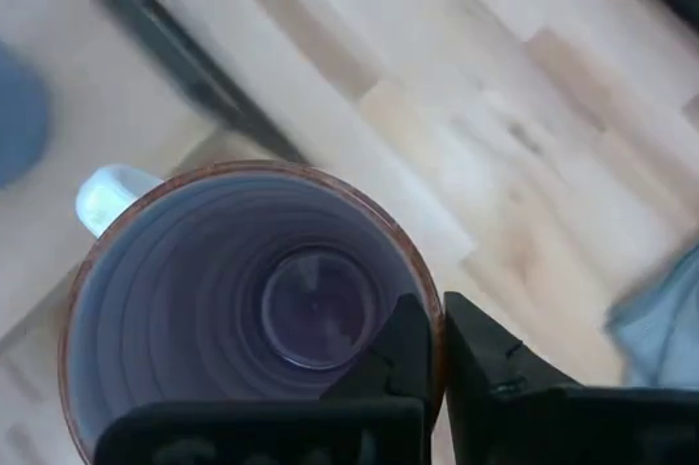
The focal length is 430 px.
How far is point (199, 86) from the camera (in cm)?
35.2
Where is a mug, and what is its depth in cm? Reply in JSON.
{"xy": [248, 268], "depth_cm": 14.7}
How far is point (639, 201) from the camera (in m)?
0.312
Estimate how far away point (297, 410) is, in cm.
3.6
